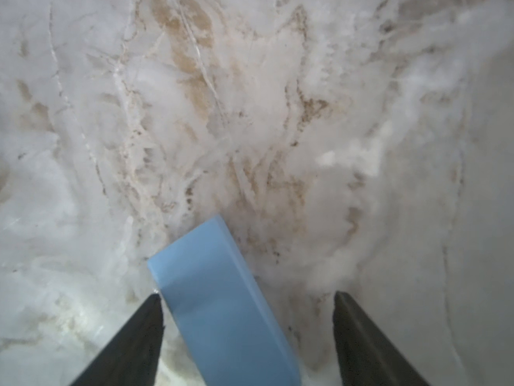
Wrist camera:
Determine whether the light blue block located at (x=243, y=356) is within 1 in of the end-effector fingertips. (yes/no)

yes

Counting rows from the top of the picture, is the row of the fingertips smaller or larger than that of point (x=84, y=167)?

larger

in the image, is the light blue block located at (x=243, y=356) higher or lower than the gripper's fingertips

lower

